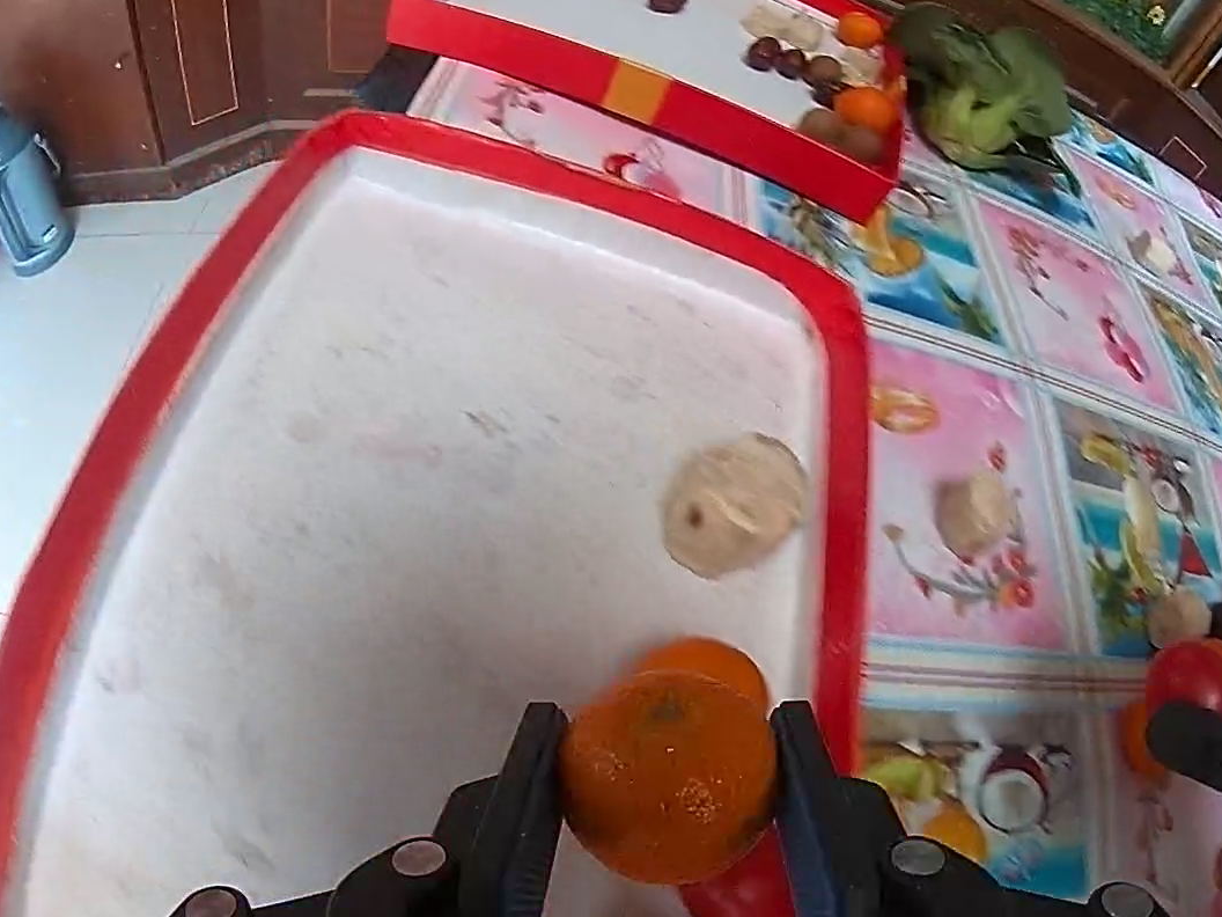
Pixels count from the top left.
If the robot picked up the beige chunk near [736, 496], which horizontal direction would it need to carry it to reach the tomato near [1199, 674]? right
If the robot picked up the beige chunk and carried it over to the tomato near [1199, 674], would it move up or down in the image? down
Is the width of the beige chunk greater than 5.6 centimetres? No.
